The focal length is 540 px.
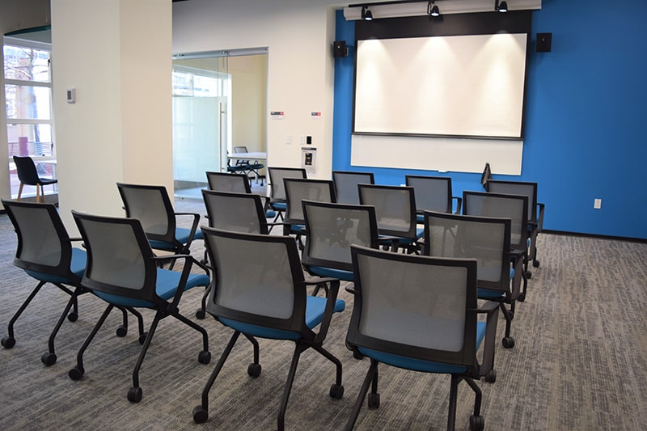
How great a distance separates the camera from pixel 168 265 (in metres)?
5.26

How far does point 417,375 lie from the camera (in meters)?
3.12

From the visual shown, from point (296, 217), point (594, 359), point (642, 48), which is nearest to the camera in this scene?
point (594, 359)

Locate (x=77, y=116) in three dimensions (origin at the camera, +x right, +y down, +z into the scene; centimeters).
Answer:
(-246, -99, 539)

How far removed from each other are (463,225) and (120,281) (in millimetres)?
1924

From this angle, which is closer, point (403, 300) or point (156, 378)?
point (403, 300)

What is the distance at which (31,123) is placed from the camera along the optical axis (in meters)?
8.90

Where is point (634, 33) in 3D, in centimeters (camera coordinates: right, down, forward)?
(405, -237, 702)

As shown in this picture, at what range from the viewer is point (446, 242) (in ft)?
10.5

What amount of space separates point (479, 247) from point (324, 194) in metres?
1.94

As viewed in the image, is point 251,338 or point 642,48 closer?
point 251,338

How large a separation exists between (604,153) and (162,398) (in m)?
6.77

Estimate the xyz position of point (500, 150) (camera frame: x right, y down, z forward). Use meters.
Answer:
(2.56, -0.95, 7.81)

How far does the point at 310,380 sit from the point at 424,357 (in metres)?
1.04

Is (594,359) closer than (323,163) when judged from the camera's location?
Yes

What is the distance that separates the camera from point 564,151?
24.8ft

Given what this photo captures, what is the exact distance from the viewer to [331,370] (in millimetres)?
3152

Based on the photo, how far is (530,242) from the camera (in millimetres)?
4836

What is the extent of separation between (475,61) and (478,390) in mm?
6205

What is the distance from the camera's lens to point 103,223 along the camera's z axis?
2783mm

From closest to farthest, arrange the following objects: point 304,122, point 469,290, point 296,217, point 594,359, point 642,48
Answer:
1. point 469,290
2. point 594,359
3. point 296,217
4. point 642,48
5. point 304,122

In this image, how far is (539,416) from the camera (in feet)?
8.82

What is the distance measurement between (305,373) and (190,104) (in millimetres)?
7702
